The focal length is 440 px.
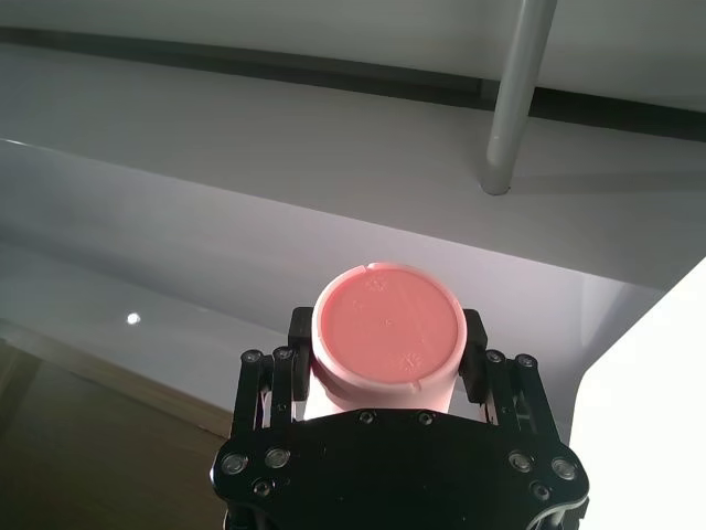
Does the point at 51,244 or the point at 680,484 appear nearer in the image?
the point at 680,484

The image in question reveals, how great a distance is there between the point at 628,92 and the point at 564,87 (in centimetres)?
10.5

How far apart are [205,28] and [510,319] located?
3.022ft

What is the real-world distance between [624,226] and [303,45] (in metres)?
0.725

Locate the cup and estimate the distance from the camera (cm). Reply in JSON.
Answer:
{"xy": [386, 332], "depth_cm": 15.2}

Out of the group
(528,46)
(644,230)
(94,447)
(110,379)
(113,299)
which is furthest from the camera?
(113,299)

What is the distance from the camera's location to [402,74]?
98.3 centimetres

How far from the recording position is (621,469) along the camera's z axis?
0.501 meters

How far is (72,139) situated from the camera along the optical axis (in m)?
0.937

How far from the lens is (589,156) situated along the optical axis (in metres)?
0.776

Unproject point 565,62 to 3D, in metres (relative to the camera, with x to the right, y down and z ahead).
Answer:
(0.367, -0.362, 0.753)

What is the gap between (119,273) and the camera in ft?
4.222

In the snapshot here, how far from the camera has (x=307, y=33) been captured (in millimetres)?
905

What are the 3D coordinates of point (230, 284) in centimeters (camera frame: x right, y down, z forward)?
(-30.8, 3.6, 106.8)

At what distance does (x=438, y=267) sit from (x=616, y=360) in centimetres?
28.9

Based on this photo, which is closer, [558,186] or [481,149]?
[558,186]

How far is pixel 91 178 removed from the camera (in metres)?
0.933

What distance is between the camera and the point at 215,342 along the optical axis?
116.5 cm
